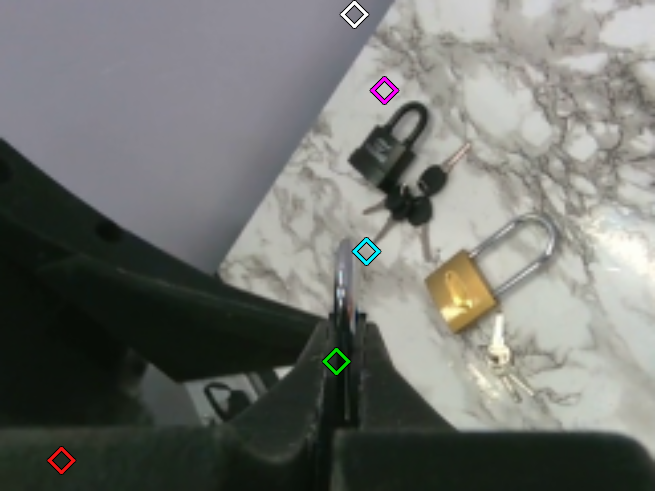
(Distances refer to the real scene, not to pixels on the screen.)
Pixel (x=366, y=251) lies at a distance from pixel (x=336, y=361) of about 423 millimeters.
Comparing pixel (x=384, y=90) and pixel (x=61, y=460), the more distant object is pixel (x=384, y=90).
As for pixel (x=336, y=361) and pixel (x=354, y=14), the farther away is pixel (x=354, y=14).
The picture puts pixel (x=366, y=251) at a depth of 532 millimeters.
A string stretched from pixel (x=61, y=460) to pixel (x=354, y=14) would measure 639 millimeters.
